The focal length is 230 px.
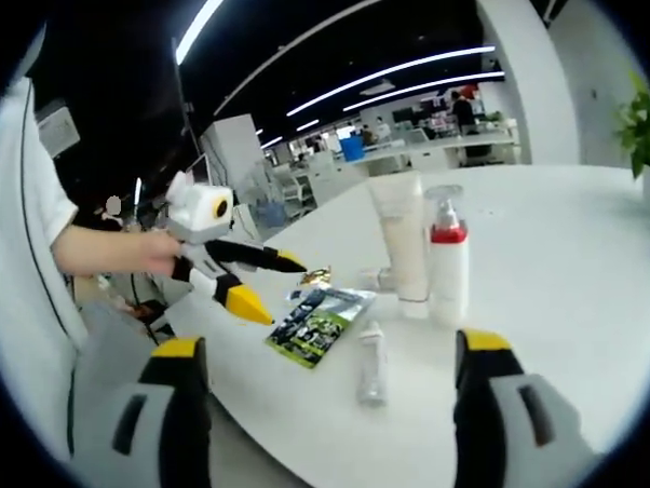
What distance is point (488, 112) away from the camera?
3.704 metres

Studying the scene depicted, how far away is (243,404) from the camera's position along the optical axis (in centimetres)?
22.1

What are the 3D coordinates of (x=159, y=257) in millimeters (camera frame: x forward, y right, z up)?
(224, -204, -18)

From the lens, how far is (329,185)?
3.090 m

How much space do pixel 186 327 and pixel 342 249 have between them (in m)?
0.422

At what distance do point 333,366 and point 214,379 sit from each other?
0.187m

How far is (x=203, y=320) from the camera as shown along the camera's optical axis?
0.438 meters

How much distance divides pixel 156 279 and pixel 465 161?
4107 mm

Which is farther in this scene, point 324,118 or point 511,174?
point 324,118

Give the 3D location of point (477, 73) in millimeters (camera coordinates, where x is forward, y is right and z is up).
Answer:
(3433, 3813, 4228)

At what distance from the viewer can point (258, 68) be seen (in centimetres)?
268.7

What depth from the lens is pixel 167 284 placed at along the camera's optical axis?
1610 millimetres

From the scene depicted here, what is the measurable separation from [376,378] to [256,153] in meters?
5.278

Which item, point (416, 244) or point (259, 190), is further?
point (259, 190)

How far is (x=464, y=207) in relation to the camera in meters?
0.525

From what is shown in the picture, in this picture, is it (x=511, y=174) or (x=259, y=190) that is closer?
(x=511, y=174)

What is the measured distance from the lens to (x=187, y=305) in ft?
1.737
